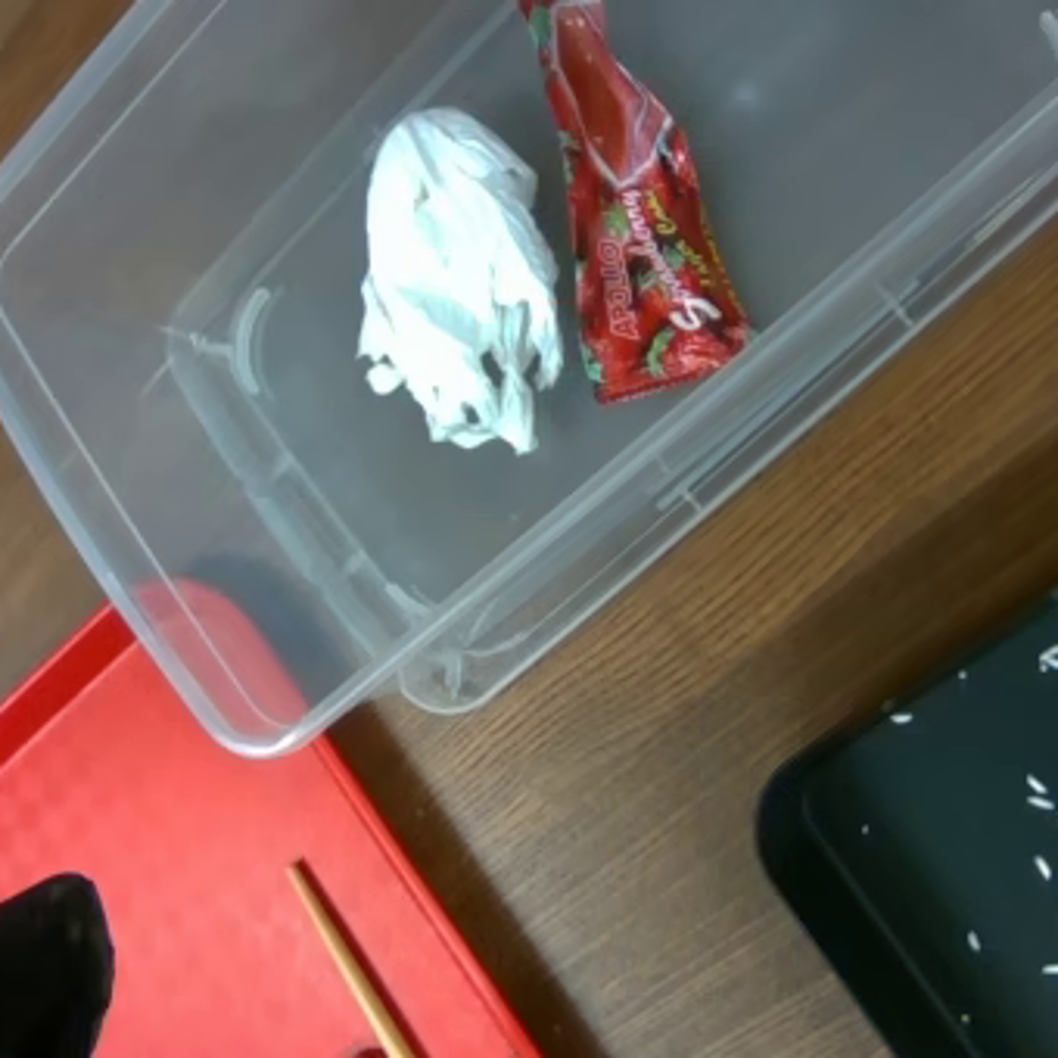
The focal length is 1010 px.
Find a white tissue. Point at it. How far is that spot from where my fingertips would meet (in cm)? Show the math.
Where the fingertips would meet: pixel (589, 927), depth ~ 9.5 cm
White tissue: pixel (458, 281), depth ~ 31.7 cm
Forward = object depth - fingertip depth = 31.7 - 9.5 = 22.2 cm
Right of the fingertips ~ -4.1 cm
Down from the fingertips ~ -12.1 cm
Distance = sqrt(forward**2 + right**2 + down**2) = sqrt(22.2**2 + (-4.1)**2 + (-12.1)**2) = 25.6 cm
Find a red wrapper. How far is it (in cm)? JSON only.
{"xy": [667, 328], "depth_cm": 30.2}
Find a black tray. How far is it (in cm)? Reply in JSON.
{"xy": [900, 829], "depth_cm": 30.6}
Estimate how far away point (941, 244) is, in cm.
23.9
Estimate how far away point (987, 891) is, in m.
0.298
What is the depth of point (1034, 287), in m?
0.296
